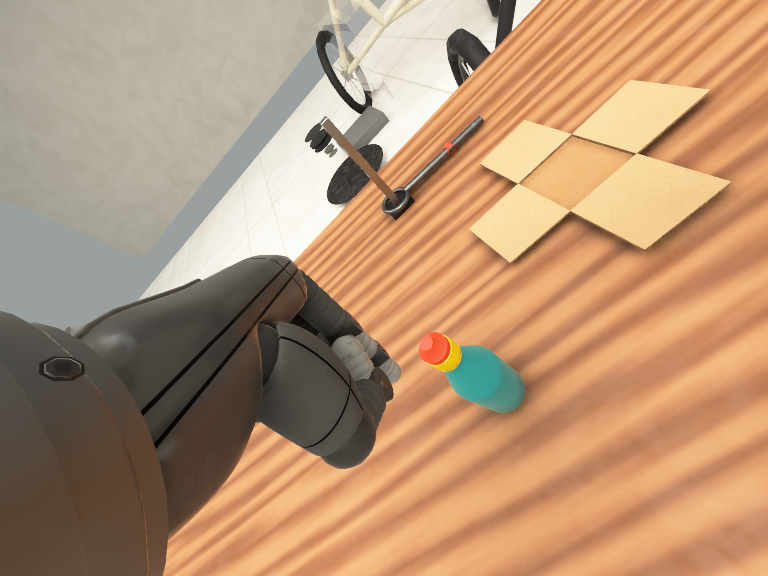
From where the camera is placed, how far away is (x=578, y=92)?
1.598 ft

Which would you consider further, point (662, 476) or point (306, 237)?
point (306, 237)

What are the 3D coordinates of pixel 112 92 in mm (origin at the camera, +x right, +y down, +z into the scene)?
(-4762, -3429, 5214)

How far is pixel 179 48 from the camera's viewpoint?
519.7cm

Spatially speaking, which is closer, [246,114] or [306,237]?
[306,237]

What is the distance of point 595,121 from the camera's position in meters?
0.430

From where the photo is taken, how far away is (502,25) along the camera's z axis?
3.470 ft

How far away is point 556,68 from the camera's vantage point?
0.540m

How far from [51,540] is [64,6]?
25.609 ft

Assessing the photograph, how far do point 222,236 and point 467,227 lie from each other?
4.221m

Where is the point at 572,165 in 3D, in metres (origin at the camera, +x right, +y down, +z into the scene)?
(0.271, -0.176, 0.427)

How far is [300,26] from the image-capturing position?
5.619m

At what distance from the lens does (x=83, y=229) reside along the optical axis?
626.8 cm

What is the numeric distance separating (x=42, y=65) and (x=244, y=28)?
3.201 m

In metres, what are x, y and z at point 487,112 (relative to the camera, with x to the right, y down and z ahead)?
(0.210, -0.356, 0.603)

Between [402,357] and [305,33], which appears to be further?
[305,33]

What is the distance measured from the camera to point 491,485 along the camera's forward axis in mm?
327

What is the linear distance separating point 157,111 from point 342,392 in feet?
25.306

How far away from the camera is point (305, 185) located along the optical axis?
3.036 m

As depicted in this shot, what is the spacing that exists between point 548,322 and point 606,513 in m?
0.187

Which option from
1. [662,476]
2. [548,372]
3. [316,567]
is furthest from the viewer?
[316,567]

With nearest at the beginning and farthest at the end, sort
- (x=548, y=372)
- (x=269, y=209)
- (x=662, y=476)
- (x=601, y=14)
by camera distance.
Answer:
(x=662, y=476)
(x=548, y=372)
(x=601, y=14)
(x=269, y=209)

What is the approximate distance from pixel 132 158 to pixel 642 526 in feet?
26.640
